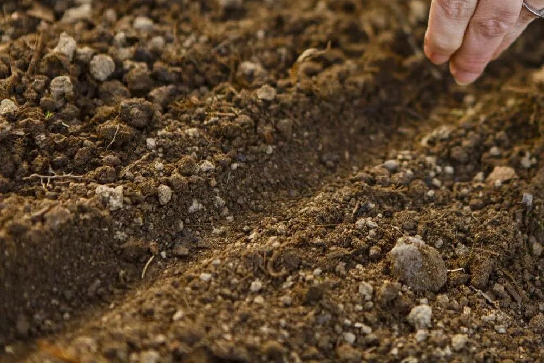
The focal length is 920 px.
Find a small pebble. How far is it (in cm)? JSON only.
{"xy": [418, 264], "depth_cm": 37.3}
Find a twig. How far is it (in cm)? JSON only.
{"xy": [53, 176], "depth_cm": 37.1}
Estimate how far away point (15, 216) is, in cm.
35.2
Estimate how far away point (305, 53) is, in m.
0.441
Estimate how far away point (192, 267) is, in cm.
36.7
